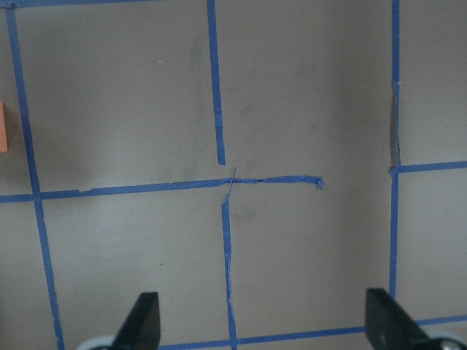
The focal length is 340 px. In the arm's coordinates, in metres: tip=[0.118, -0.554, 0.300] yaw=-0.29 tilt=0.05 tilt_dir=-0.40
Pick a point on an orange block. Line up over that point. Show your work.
Orange block: at (4, 147)
Spot straight below the gripper: (233, 196)
Gap right in the picture ~ -0.287 m
Gap up in the picture ~ 0.071 m
Picture right, in the arm's axes = (cos(yaw), sin(yaw)) = (cos(-0.29), sin(-0.29)) = (0.958, -0.286)
Picture up, in the arm's axes = (-sin(yaw), cos(yaw)) = (0.286, 0.958)
Move = gap right * picture right + gap up * picture up = -0.287 * (0.958, -0.286) + 0.071 * (0.286, 0.958) = (-0.255, 0.150) m
Target = tip + move = (0.118, -0.554) + (-0.255, 0.150) = (-0.137, -0.404) m
Length of the move = sqrt((-0.255)**2 + 0.150**2) = 0.296 m
Lined up before the move (within 0.02 m)? 0.296 >= 0.02, so no
